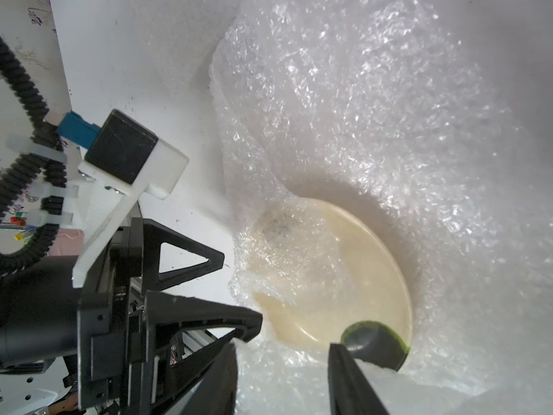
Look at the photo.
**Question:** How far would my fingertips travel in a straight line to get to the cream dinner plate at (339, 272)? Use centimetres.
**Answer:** 12.3 cm

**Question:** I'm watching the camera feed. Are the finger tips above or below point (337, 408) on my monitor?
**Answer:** above

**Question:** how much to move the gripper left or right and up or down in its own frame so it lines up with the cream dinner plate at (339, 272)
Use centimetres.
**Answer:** right: 4.9 cm, then down: 4.4 cm

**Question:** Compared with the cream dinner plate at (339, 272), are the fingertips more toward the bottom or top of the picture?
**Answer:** bottom

